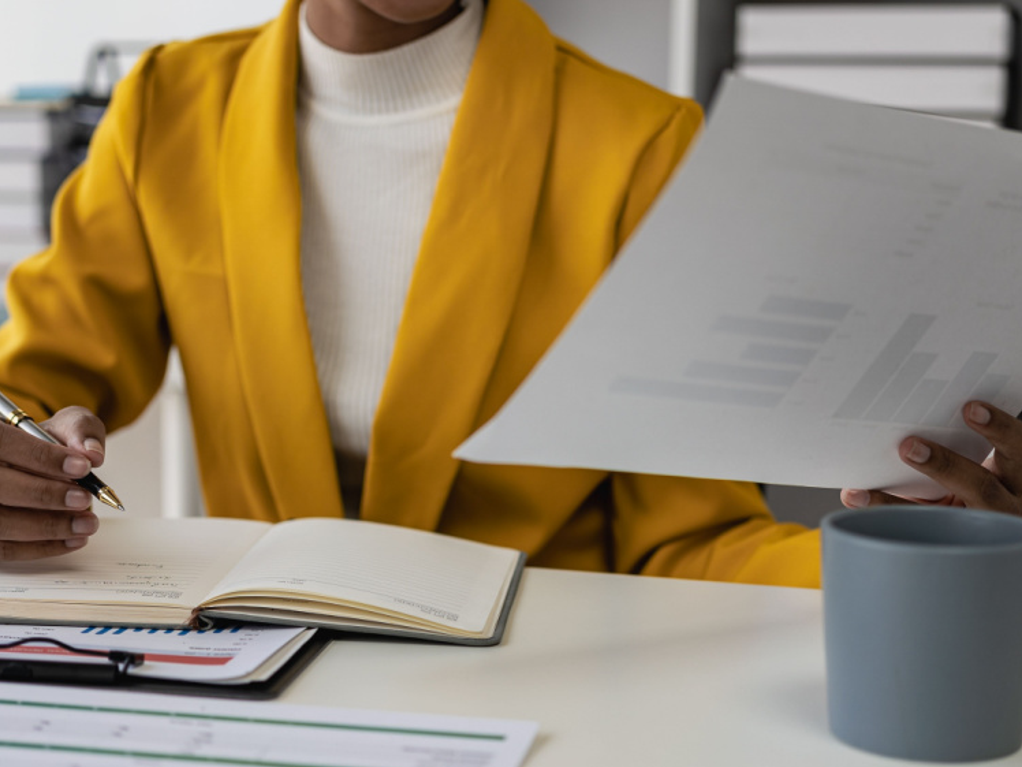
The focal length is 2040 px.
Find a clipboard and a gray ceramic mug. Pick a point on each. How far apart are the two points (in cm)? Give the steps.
Clipboard: pixel (123, 680), depth ≈ 84.3 cm
Gray ceramic mug: pixel (939, 628), depth ≈ 76.5 cm
Offset across the image ≈ 32.2 cm
Depth offset = 84.3 - 76.5 = 7.8 cm
Distance = √(offset across the image² + depth offset²) = √(32.2² + 7.8²) = 33.1 cm
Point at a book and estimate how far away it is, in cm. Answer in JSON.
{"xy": [247, 581], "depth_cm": 92.8}
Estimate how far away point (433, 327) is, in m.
1.220
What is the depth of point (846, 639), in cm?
78.7
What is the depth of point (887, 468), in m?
0.954
